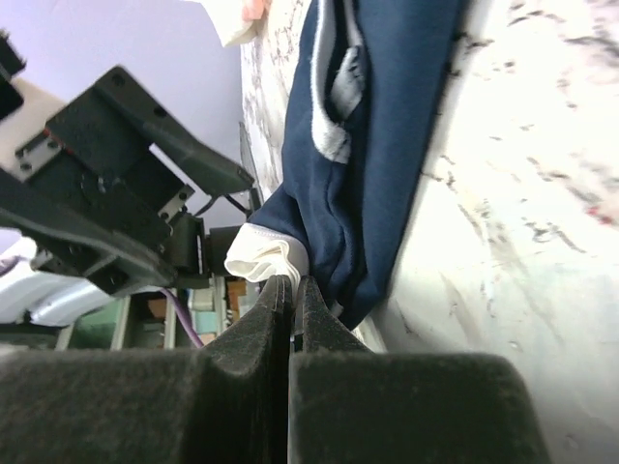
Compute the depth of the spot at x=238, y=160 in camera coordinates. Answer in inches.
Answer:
28.8
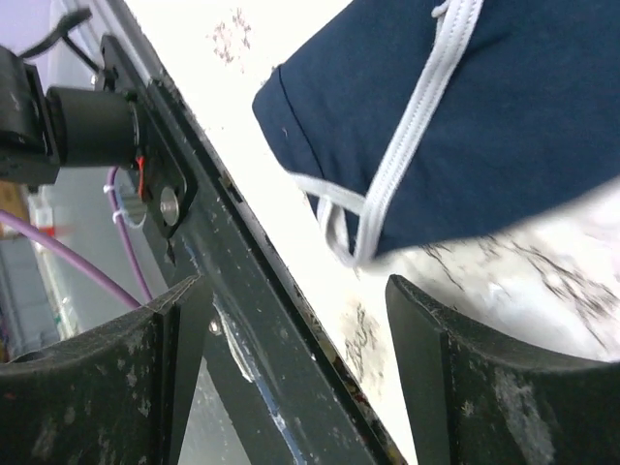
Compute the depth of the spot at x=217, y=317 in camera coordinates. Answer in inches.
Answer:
11.1
